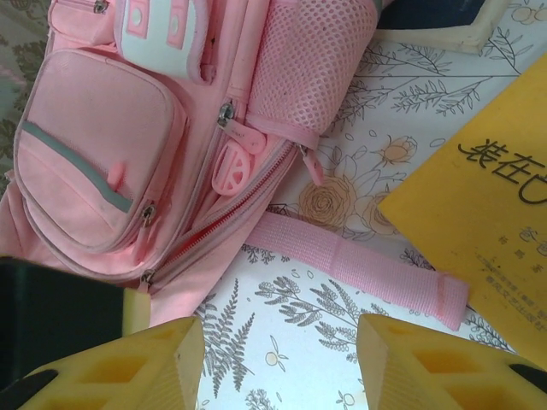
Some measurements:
(1) In the picture, would the yellow book near (472, 207) be moved right or left to get to the bag near (172, 111)?
Solution: left
(2) For horizontal alignment with the stationary gripper, must the pink strap near (426, 290) be moved to the left? (Y/N)
Solution: Y
(3) If the gripper were moved 0.1 m forward, would its fingertips stop short of the yellow book near (472, 207)? (Y/N)
Solution: N
(4) Which vertical image direction gets the gripper lined up with the bag near (172, 111)?
Solution: up
